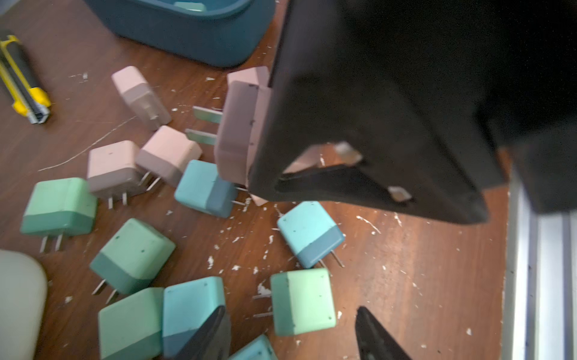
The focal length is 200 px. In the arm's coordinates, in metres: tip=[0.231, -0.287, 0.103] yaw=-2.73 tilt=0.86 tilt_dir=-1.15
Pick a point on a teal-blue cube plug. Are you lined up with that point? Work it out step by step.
Teal-blue cube plug: pixel (203, 191)
Spot straight below the gripper: (289, 301)
Error right in the image ≈ -0.076 m
Error up in the image ≈ 0.081 m
Image right, in the arm's axes = (cos(yaw), sin(yaw)) = (cos(-2.73), sin(-2.73)) = (-0.916, -0.400)
Image up, in the arm's axes = (-sin(yaw), cos(yaw)) = (0.400, -0.916)
Move = error right × image right + error up × image up = -0.076 × (-0.916, -0.400) + 0.081 × (0.400, -0.916) = (0.102, -0.044) m
Target = tip + move = (0.231, -0.287) + (0.102, -0.044) = (0.333, -0.331) m
Length of the move = √(0.102² + (-0.044)²) = 0.111 m
Lined up (within 0.02 m)? 0.111 ≥ 0.02, so no
